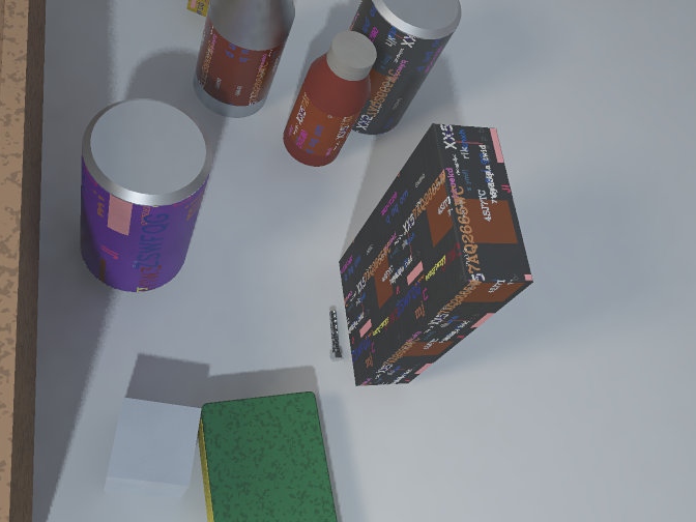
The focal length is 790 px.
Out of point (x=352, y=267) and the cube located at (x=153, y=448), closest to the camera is the cube located at (x=153, y=448).
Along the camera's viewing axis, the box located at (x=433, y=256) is 41 centimeters out.
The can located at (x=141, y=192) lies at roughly 40 centimeters from the camera.
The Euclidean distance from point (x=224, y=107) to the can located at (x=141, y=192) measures 19 centimeters.
